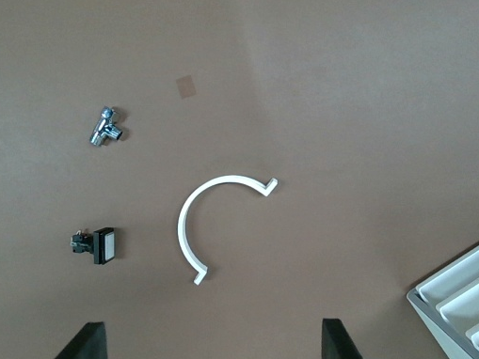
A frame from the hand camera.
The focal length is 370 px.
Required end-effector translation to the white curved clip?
5 cm right, then 3 cm up, then 37 cm forward
